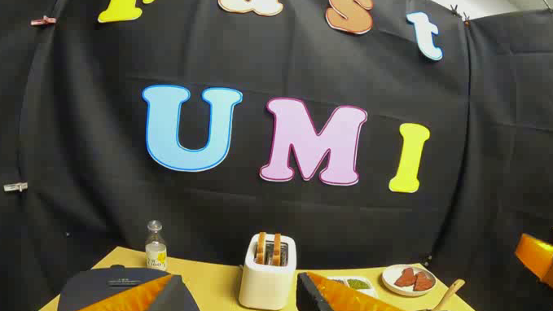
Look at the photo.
**Tell me the distance from the camera to point x=461, y=158. [inches]**
33.4

**Camera-to-point x=113, y=11 range, in inches?**
28.2

**Can you tell if point x=378, y=65 is more than 15 inches away from the camera? True or false?**
True

**Point x=416, y=35 — depth, in inches?**
32.5

**Say how much deeper point x=389, y=129 sits than point x=399, y=289. [inches]**
9.2

**How far does point x=461, y=158 sit from point x=399, y=289, in inches?**
23.8

**Depth estimate for point x=254, y=38, please. [inches]**
31.4

